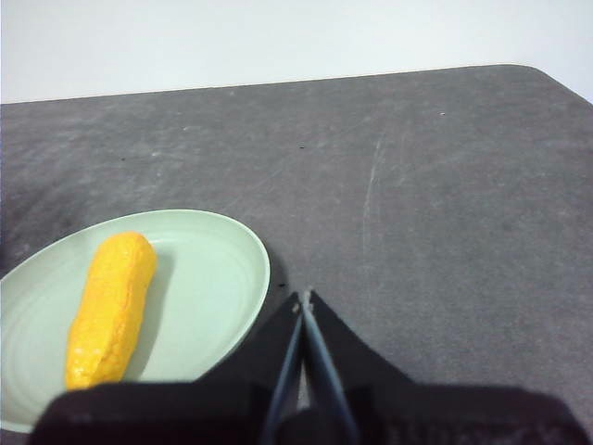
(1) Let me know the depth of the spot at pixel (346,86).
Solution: about 0.705 m
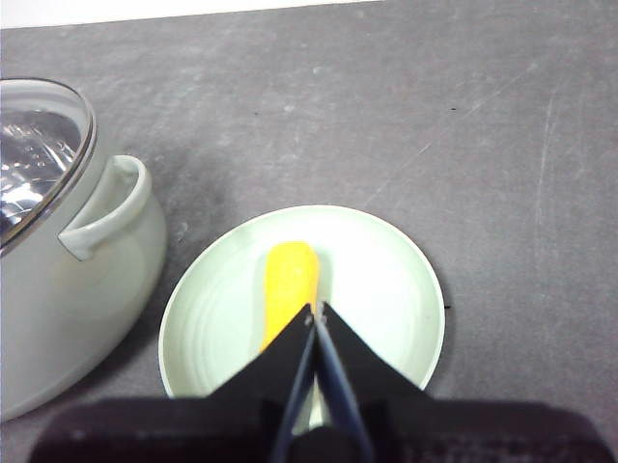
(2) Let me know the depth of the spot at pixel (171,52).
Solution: about 0.670 m
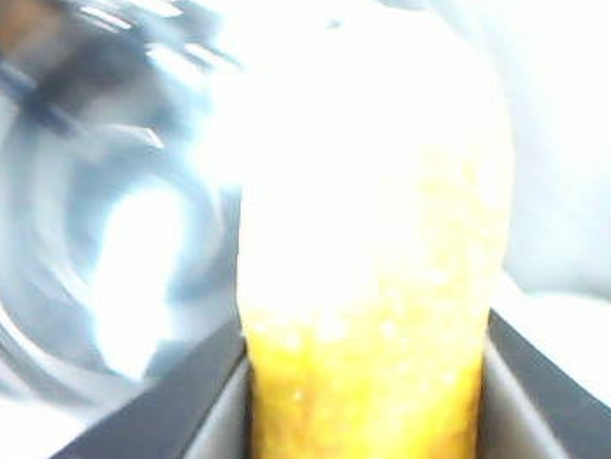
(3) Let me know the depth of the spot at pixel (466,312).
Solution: about 0.102 m
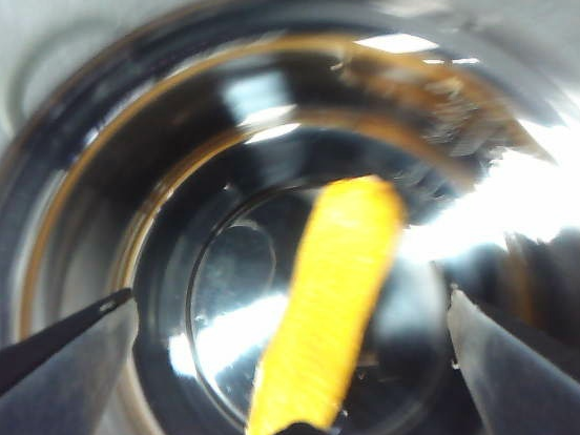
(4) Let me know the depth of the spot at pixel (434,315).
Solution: about 0.240 m
